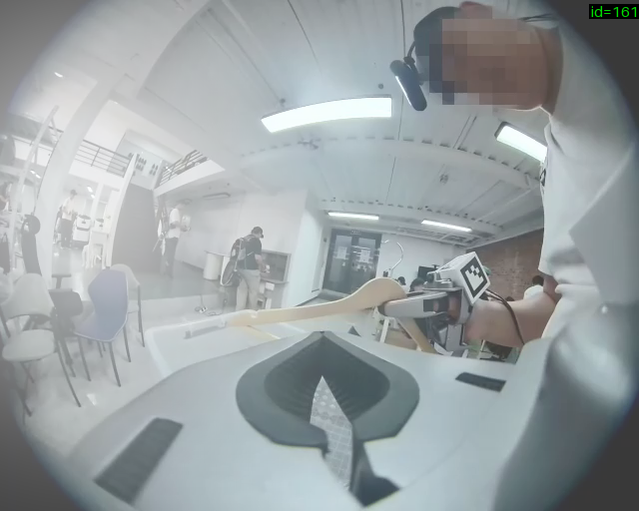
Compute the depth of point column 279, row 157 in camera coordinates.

approx. 6.7 ft

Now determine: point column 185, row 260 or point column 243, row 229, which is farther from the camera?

point column 185, row 260

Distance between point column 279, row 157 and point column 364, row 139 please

approx. 4.2 ft

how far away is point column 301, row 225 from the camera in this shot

approx. 10.7 ft

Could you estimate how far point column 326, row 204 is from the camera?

approx. 12.5 ft

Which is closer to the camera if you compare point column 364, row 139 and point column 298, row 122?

point column 298, row 122

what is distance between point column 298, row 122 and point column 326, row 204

approx. 8.9 ft

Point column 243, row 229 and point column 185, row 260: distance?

approx. 10.7 ft

